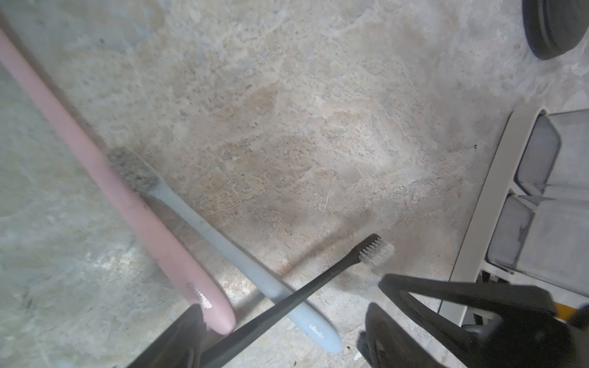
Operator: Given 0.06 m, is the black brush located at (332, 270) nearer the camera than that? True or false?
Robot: false
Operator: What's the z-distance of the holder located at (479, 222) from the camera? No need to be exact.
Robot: approx. 20 cm
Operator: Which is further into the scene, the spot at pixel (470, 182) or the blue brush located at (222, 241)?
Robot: the spot at pixel (470, 182)
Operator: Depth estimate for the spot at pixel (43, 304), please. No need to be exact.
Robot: approx. 9 cm
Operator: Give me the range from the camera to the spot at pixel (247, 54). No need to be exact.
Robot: approx. 10 cm
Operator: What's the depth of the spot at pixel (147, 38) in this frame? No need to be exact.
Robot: approx. 9 cm
